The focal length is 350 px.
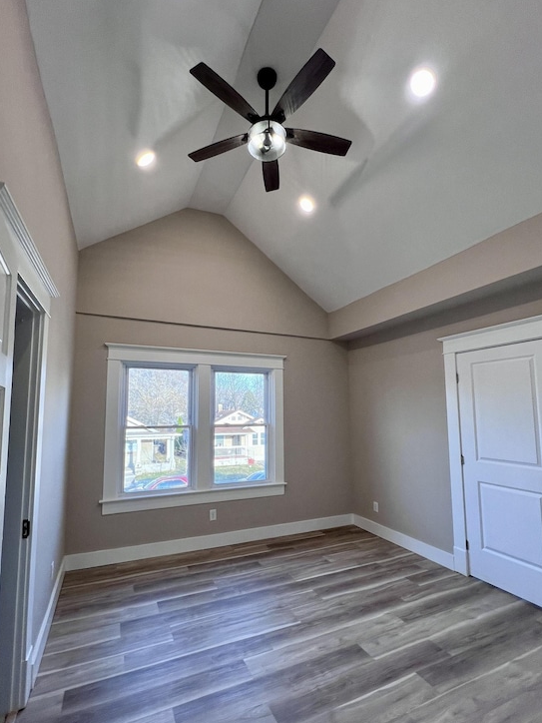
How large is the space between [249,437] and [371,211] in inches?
108

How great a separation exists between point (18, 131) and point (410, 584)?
12.9 ft

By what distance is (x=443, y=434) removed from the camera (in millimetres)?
3562

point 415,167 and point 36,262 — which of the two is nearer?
point 36,262

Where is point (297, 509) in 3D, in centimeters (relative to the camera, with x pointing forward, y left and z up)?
(431, -33, -185)

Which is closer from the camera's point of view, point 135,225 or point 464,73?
point 464,73

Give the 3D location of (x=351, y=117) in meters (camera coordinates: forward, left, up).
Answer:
(2.71, -0.59, 1.78)

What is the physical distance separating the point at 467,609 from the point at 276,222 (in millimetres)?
3940

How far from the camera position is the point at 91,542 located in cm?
333

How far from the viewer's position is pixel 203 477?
152 inches

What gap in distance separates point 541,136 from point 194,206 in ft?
10.6

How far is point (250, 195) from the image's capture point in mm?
3865

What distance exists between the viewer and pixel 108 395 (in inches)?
141

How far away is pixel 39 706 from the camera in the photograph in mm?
1704

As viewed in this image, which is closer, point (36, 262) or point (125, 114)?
point (36, 262)

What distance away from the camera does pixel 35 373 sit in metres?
1.92

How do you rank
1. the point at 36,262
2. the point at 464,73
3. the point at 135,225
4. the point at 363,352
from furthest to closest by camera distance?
1. the point at 363,352
2. the point at 135,225
3. the point at 464,73
4. the point at 36,262

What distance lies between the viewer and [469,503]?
127 inches

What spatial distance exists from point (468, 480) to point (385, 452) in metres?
1.07

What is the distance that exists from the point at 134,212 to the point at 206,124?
1179 mm

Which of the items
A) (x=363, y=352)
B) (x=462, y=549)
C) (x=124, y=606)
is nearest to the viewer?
(x=124, y=606)

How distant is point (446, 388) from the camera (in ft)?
11.6

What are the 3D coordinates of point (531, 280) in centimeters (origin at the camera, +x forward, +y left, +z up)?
(282, -202, 62)
